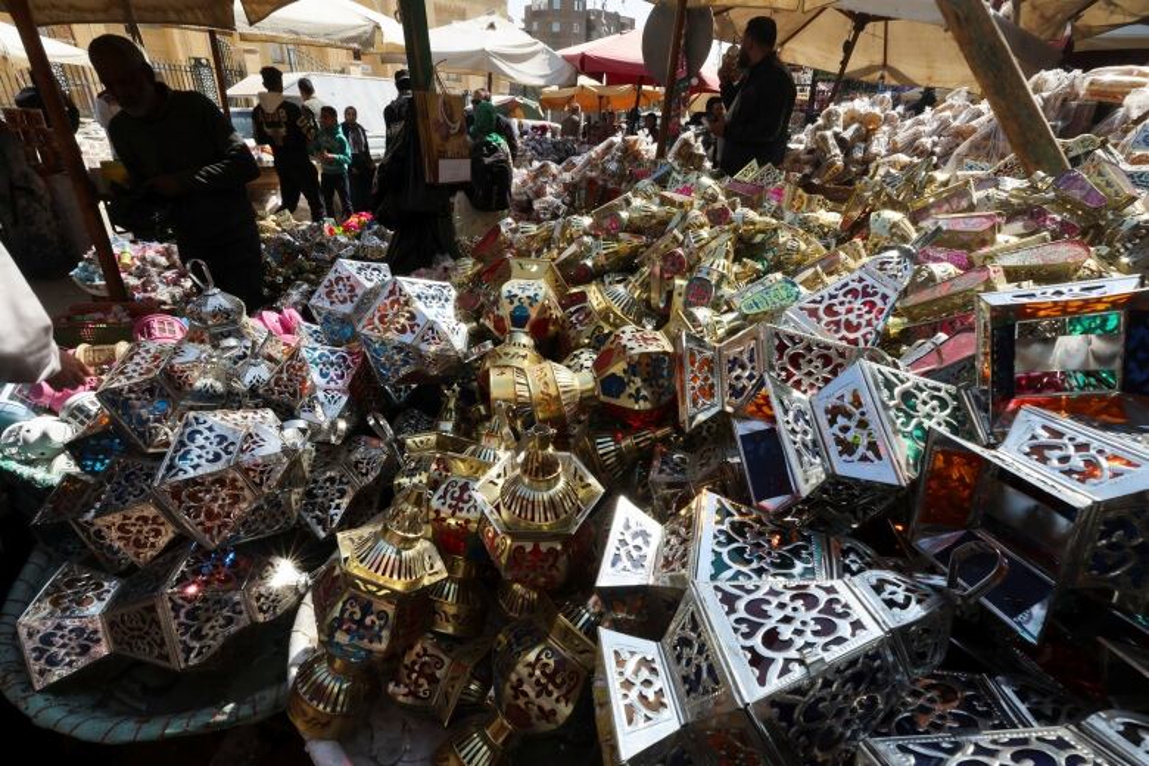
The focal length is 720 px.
distant one of pixel (716, 620), the man in black jacket at (186, 167) = man in black jacket at (186, 167)
range to pixel (813, 561) (cm) = 86.3
farther one between pixel (1093, 304) and pixel (1058, 268) = pixel (1058, 268)
